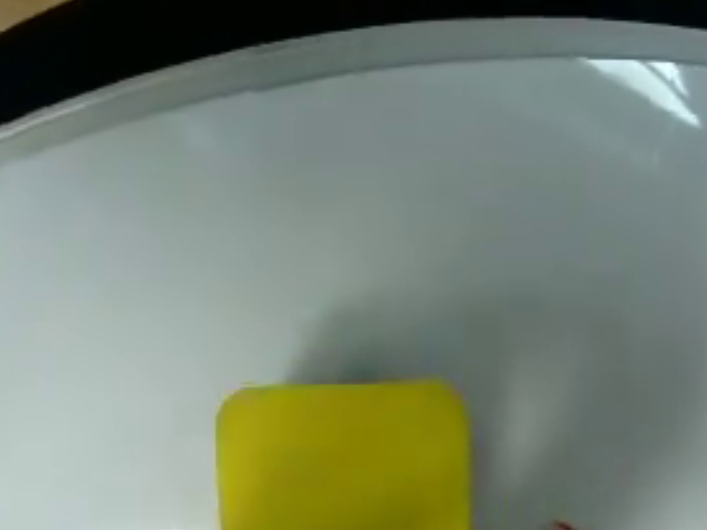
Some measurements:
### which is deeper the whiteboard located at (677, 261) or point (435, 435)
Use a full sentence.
Out of the whiteboard located at (677, 261) and point (435, 435), the one further from the camera is the whiteboard located at (677, 261).

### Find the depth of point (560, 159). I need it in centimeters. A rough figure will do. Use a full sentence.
The distance from the camera to point (560, 159) is 15 centimeters.

